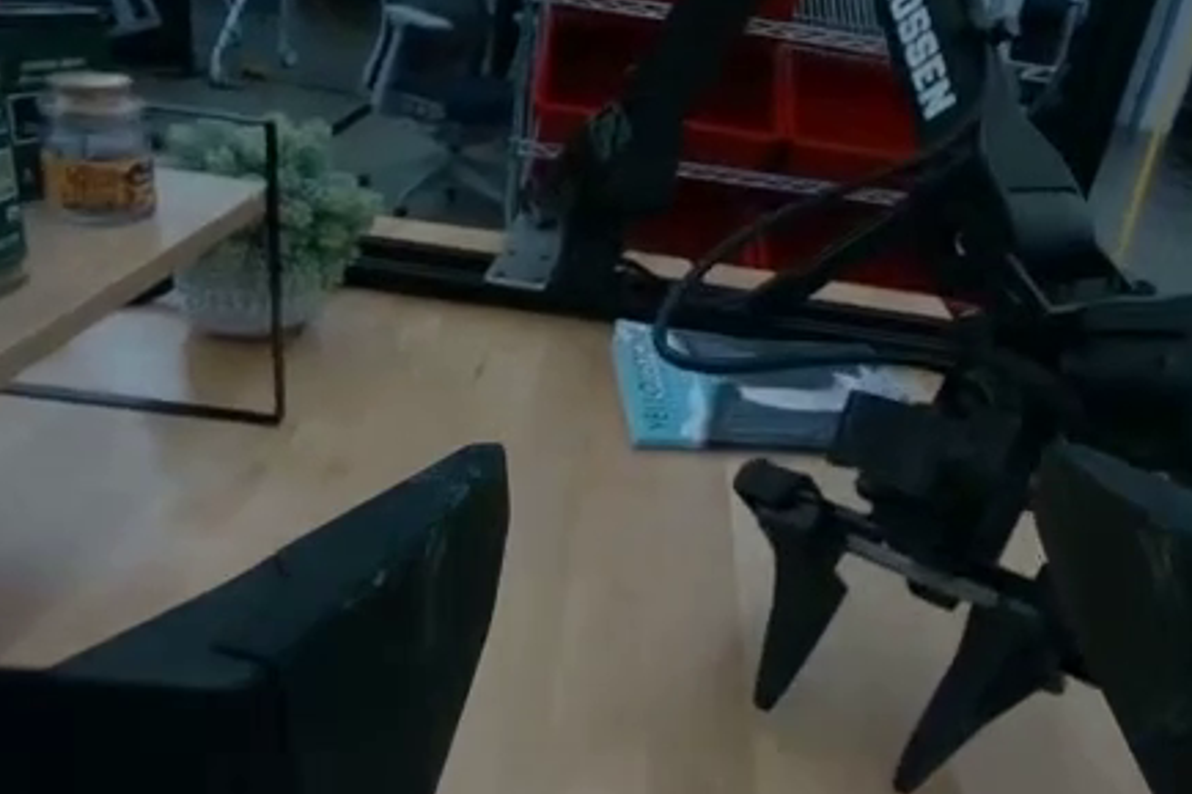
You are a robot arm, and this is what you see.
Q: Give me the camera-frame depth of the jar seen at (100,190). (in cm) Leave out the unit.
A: 37.4
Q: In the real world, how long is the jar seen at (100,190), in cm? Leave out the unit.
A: 6.2
